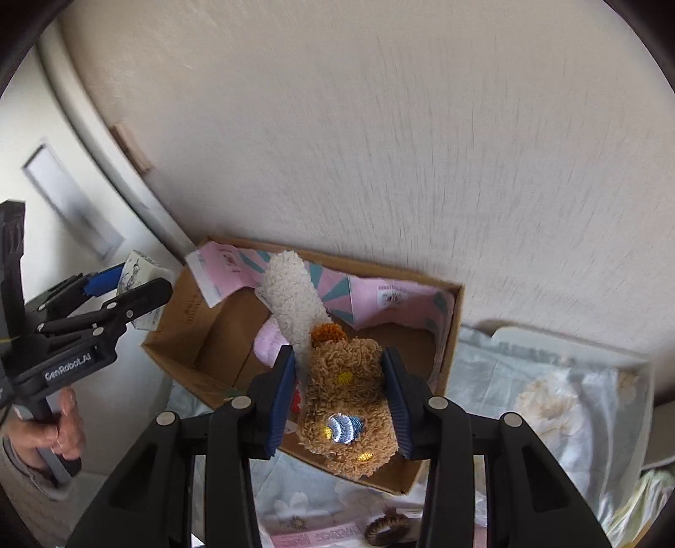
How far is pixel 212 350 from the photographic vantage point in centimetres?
31.8

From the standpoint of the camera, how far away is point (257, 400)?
3.07 inches

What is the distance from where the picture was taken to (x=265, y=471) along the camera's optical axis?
8.88 inches

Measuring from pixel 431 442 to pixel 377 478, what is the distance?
0.106m

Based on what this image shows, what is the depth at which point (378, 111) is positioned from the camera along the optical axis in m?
0.116

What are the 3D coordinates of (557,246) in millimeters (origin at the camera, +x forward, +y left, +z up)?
(128, -150, 28)

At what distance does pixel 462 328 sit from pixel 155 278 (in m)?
0.313

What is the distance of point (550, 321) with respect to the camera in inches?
7.46

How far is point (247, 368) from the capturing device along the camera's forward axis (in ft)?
0.973

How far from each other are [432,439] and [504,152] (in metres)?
0.136

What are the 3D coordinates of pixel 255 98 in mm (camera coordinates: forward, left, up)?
(130, 54, 123)

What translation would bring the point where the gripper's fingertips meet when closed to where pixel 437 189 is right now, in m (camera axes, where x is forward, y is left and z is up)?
(0.015, -0.061, 0.097)

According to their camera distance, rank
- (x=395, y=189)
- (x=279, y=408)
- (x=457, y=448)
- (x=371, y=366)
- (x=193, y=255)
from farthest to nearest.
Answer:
(x=193, y=255) → (x=395, y=189) → (x=371, y=366) → (x=279, y=408) → (x=457, y=448)

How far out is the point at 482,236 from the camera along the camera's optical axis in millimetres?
158

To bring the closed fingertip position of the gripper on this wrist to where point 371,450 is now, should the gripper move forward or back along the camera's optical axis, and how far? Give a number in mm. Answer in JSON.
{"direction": "back", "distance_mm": 31}

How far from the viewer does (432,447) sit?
0.063 m

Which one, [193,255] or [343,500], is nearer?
[343,500]

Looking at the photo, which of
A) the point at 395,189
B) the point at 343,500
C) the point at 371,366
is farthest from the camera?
the point at 343,500

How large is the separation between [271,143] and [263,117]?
0.023 metres

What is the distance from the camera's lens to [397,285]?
0.215m

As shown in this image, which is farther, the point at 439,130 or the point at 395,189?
the point at 395,189

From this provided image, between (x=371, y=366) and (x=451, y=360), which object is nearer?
(x=371, y=366)

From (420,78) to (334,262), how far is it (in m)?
0.167

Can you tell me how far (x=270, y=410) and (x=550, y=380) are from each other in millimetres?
296

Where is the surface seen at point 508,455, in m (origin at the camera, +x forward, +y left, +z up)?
(0.049, -0.048, -0.047)

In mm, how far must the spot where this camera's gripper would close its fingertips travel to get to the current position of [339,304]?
142

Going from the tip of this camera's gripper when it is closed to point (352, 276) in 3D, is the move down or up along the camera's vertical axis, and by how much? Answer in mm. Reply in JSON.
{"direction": "up", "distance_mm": 45}
